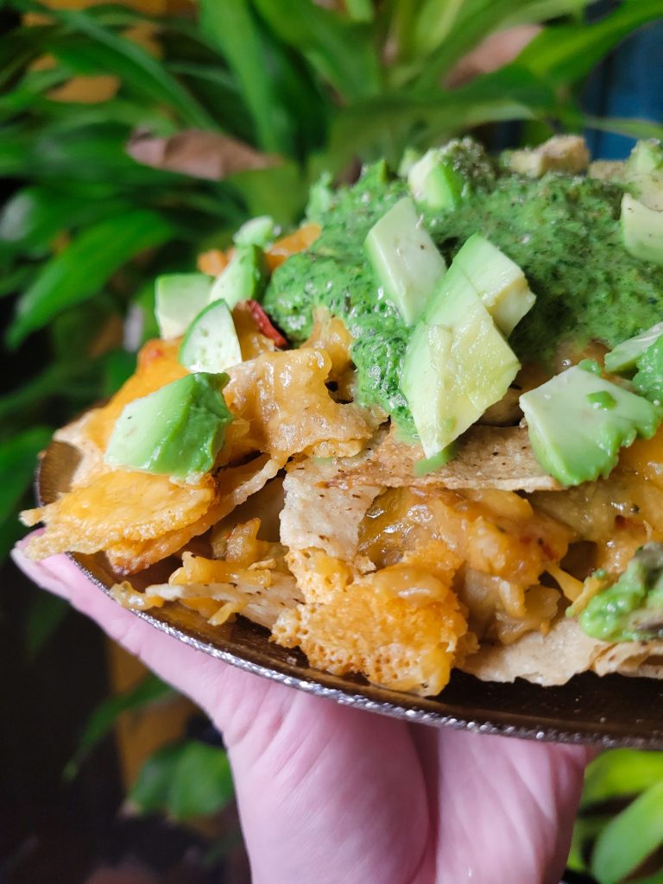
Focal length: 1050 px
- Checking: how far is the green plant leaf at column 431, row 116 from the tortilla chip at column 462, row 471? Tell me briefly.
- Best guess: 0.265 meters.
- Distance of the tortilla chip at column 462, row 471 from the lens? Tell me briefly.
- Looks like 0.254 meters.
